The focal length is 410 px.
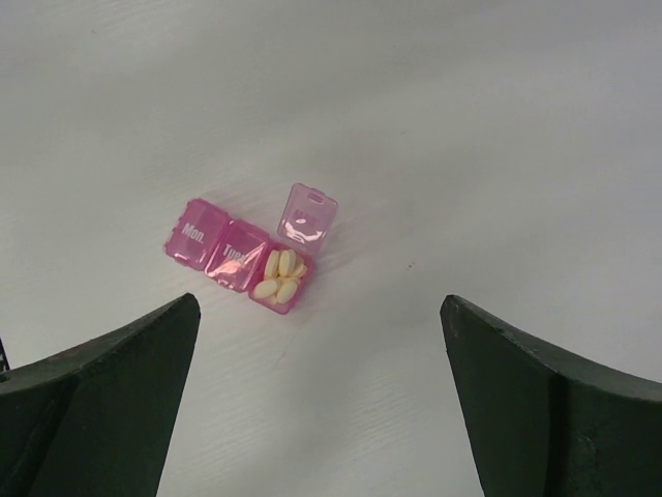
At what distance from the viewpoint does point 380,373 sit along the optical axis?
25.8cm

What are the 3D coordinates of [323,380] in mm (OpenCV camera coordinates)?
(-5, 82, 258)

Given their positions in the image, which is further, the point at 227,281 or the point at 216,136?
the point at 216,136

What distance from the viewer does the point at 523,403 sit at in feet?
0.292

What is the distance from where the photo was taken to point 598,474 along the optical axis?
66 millimetres

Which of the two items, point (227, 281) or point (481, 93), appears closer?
point (227, 281)

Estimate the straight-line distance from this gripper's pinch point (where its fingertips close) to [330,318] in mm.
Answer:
114

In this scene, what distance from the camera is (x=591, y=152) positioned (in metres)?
0.264

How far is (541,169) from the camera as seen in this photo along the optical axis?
0.867 ft

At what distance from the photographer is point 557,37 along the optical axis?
0.886 ft

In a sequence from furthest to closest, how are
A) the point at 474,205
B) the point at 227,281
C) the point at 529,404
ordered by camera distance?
the point at 474,205 → the point at 227,281 → the point at 529,404

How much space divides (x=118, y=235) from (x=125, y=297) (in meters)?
0.041

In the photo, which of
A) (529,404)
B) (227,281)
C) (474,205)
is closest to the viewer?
(529,404)

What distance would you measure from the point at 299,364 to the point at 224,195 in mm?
121

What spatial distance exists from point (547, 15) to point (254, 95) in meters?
0.205

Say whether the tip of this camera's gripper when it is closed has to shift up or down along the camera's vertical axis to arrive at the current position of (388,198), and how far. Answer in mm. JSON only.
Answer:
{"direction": "up", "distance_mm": 55}

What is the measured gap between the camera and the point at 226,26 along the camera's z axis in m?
0.275

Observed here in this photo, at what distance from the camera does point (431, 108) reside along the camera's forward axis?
0.268 m

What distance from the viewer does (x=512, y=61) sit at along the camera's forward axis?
0.884 feet

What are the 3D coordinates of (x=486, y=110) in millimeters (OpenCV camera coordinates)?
(103, -94, 268)

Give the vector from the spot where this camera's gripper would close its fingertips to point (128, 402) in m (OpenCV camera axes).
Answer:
(-0.046, 0.016, -0.051)

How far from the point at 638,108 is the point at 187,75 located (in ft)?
0.993

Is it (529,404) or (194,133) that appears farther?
(194,133)

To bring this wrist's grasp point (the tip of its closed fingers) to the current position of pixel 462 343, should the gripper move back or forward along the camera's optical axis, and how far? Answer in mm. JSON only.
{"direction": "back", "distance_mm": 20}

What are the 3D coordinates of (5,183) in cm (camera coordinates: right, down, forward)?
(-22.0, -4.6, 27.1)

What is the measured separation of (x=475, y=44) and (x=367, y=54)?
0.239 ft

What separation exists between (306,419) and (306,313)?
67mm
